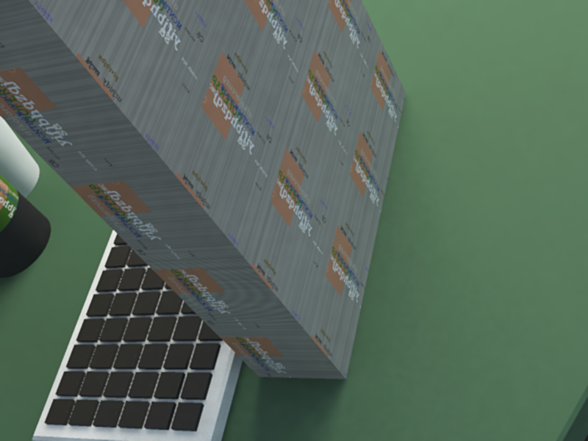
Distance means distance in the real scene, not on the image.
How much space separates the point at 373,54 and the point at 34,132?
26.1 cm

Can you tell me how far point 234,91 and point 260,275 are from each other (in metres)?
0.086

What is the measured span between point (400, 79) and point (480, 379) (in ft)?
0.792

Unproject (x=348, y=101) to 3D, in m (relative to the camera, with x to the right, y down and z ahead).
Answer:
(0.032, -0.070, 0.514)

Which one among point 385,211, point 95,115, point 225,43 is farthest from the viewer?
point 385,211

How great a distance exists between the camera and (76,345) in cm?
56.9

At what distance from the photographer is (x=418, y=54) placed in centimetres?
62.0

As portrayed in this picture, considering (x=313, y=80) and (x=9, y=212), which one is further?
(x=9, y=212)

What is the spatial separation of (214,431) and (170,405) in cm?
3.3

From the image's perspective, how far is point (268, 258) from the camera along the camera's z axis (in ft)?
1.374

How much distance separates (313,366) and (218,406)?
2.41 inches

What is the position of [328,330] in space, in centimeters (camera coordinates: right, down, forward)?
(1.9, 5.9, 47.2)

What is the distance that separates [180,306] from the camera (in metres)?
0.554

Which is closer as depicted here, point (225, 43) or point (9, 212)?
point (225, 43)

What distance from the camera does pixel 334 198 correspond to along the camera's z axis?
0.488m

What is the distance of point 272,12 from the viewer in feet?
1.434

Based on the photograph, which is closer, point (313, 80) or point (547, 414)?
point (547, 414)

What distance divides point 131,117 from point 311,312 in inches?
6.53

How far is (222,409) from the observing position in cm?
50.1

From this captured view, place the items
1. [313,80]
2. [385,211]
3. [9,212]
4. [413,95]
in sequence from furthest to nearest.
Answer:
1. [9,212]
2. [413,95]
3. [385,211]
4. [313,80]

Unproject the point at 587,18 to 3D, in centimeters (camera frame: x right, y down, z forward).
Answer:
(19.1, -13.1, 57.1)

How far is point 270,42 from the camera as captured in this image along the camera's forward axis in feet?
1.423

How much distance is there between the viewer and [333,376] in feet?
1.604
